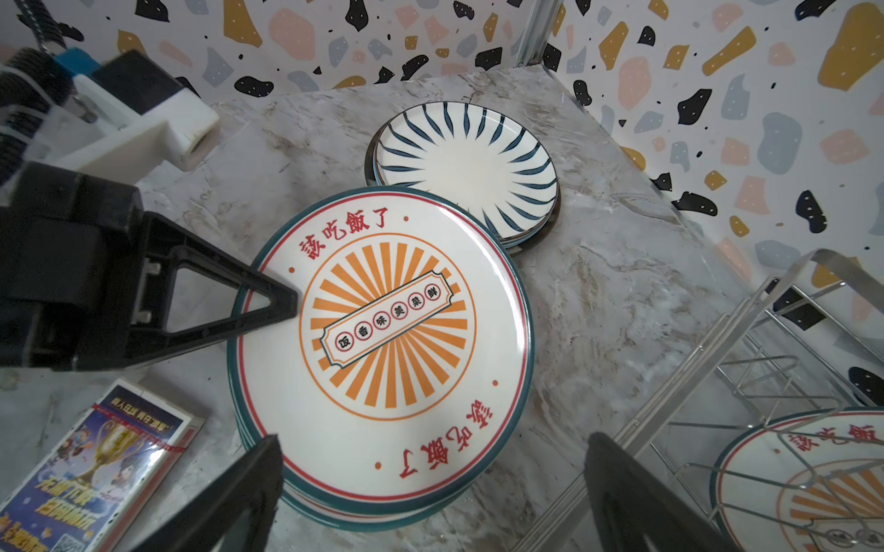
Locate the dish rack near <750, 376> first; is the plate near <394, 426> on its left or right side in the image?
Left
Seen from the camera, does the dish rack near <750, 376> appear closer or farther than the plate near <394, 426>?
Farther
